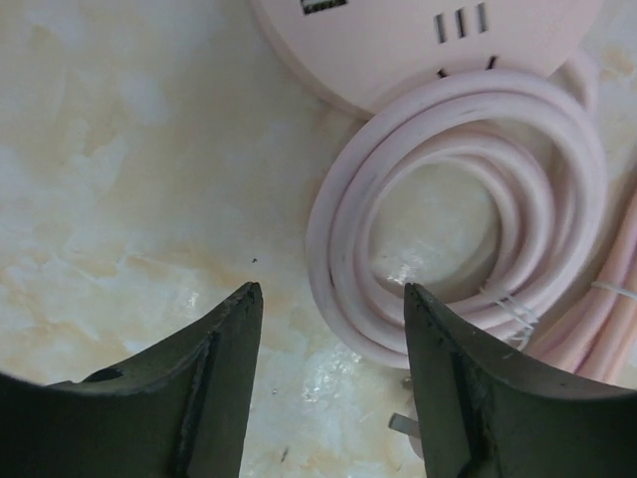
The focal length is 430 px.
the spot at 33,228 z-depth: 152 mm
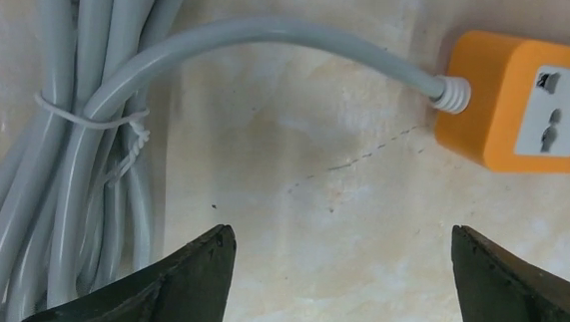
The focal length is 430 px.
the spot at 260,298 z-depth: 196 mm
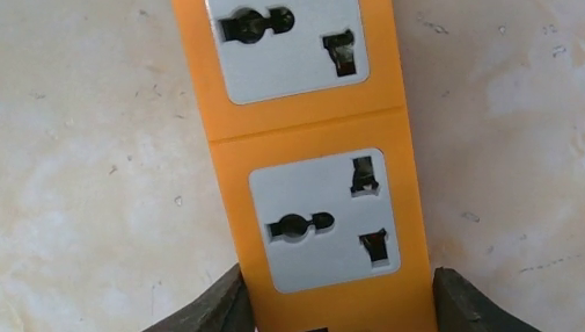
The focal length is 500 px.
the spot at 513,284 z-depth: 159 mm
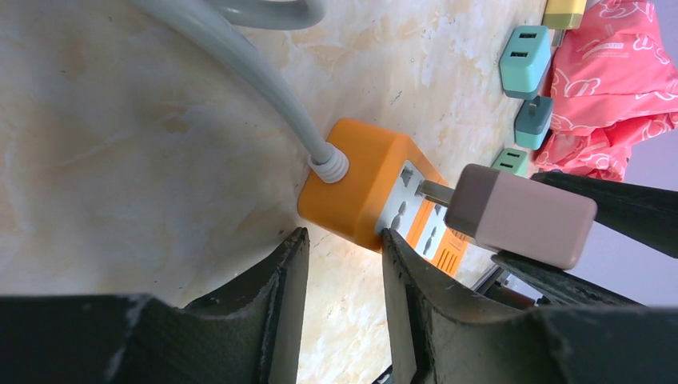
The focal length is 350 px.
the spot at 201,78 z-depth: 98 mm
